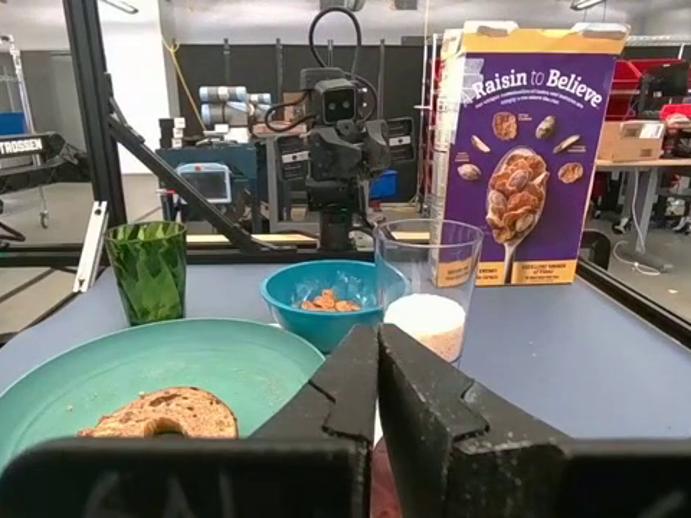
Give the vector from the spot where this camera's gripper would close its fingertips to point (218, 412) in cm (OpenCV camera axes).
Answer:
(-9.2, 8.4, 19.8)

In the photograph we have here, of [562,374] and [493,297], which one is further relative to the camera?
[493,297]

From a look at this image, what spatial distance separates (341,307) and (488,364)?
15.9 cm

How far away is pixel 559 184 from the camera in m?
0.599

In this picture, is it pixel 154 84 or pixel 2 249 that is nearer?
pixel 2 249

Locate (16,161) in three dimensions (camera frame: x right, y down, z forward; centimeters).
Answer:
(-54.9, -16.2, 74.6)

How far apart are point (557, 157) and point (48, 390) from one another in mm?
598

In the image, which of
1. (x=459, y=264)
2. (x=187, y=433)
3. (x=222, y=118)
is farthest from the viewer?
(x=222, y=118)

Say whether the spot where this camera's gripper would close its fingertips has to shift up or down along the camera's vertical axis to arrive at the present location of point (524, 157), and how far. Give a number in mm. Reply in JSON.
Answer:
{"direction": "up", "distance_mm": 145}

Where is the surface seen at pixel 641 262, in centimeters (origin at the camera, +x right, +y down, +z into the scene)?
(193.6, 2.4, 309.2)

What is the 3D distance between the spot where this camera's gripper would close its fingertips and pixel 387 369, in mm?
23

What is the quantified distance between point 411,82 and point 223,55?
147.9 cm

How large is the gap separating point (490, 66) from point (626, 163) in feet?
8.585

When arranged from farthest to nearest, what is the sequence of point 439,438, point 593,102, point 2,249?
point 2,249 → point 593,102 → point 439,438

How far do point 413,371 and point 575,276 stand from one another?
0.678m

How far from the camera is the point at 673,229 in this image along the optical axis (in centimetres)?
383.4

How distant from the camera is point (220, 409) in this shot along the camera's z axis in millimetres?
312

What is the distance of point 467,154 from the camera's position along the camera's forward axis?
57.6cm

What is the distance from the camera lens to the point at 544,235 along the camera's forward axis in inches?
24.44

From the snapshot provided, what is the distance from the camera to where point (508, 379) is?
0.422 m

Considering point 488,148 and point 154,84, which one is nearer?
point 488,148

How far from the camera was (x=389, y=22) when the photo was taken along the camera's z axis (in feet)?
14.042

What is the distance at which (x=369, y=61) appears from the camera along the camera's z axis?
3.705 meters

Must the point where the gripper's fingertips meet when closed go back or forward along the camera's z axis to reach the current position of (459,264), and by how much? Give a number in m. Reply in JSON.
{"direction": "forward", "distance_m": 0.222}

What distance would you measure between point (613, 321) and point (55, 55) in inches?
180.22

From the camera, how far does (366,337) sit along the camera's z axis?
0.095 m

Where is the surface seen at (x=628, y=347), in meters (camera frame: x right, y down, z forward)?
(0.286, 0.090, 0.477)
